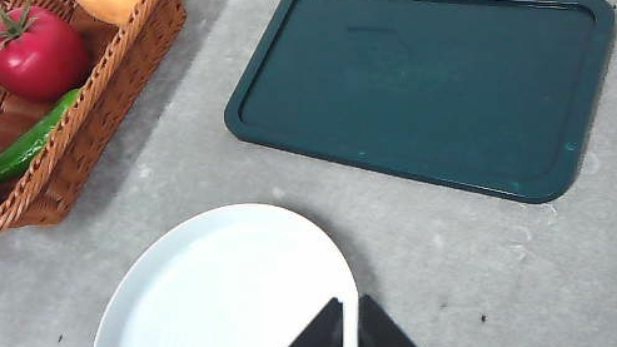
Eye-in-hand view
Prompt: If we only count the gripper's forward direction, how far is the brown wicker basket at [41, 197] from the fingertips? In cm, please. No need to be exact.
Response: approx. 29 cm

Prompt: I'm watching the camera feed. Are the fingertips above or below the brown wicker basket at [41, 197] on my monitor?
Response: below

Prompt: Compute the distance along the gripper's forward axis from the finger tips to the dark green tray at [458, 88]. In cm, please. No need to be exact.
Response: approx. 29 cm

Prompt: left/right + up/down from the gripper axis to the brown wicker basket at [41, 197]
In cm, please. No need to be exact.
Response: left: 23 cm; down: 9 cm

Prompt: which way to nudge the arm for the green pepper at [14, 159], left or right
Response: left

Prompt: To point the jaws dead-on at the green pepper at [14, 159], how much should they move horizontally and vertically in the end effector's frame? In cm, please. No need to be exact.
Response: left: 27 cm; down: 8 cm

